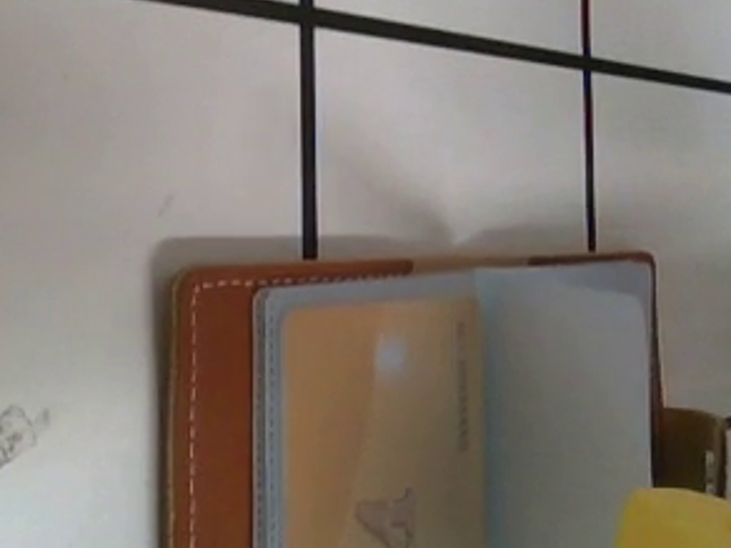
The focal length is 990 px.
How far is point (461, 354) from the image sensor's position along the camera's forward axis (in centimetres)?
20.2

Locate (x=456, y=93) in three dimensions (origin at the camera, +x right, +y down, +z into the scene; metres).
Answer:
(0.019, -0.039, 0.218)

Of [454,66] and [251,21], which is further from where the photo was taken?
[454,66]

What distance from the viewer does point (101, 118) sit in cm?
15.0

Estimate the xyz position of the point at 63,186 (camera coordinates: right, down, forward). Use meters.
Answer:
(-0.046, -0.013, 0.145)

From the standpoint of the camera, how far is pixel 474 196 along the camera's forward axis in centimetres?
22.3

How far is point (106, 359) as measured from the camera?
0.15 meters

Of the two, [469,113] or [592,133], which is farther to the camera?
[592,133]

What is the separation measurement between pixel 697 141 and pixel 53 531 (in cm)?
22.5

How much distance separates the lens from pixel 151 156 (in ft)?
0.52

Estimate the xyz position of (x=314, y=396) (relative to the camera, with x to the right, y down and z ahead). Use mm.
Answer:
(-9, 21, 172)

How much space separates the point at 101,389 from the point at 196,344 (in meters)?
0.02

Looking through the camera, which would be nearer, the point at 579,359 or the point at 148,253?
the point at 148,253

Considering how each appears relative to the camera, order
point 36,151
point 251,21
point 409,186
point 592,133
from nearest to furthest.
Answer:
point 36,151 → point 251,21 → point 409,186 → point 592,133

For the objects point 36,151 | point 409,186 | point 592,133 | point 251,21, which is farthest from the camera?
point 592,133

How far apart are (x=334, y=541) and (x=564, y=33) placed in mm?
139

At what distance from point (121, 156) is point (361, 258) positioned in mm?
59

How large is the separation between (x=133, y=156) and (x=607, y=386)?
0.11 metres

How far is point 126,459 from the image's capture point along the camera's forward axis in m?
0.16

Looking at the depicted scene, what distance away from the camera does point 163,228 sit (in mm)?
160

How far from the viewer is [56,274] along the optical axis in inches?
5.71

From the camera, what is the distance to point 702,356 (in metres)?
0.31

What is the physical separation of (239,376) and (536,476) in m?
0.08
